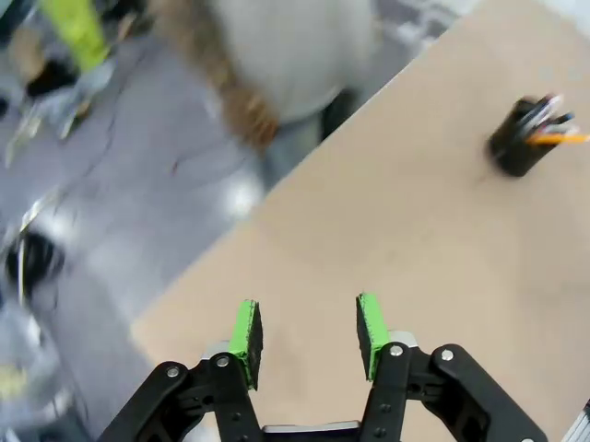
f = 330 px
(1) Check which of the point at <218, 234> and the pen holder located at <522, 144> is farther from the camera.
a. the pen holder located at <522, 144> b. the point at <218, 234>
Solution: b
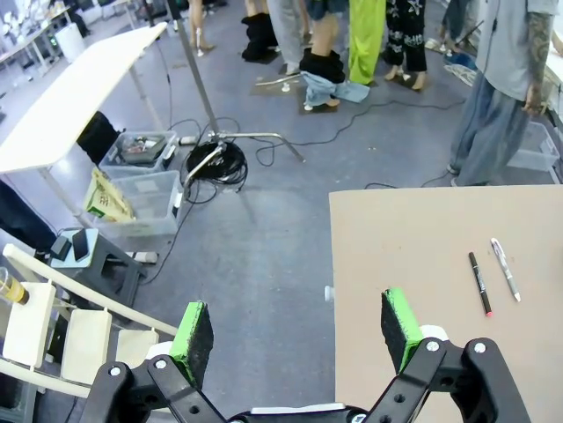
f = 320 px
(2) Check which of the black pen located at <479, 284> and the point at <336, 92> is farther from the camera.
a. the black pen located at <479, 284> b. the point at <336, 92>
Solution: b
